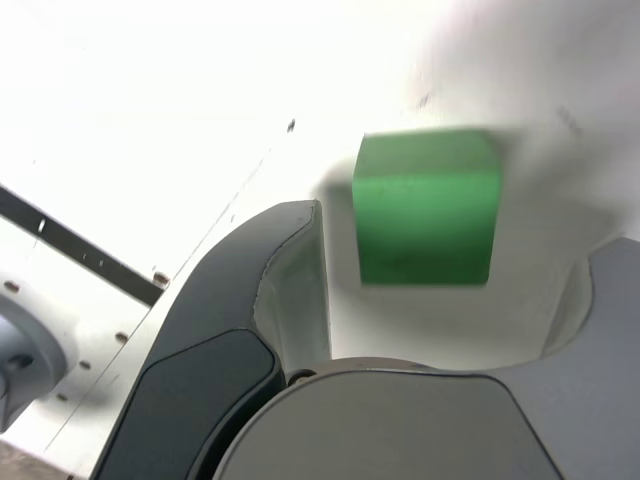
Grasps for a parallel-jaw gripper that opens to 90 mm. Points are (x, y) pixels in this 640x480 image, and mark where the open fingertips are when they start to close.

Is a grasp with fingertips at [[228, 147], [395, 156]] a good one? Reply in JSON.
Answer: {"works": false, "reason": "finger_hits_object"}

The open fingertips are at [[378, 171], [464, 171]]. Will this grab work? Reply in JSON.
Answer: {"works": false, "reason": "too_narrow"}

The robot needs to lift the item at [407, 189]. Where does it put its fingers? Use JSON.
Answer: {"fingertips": [[332, 195], [514, 189]]}

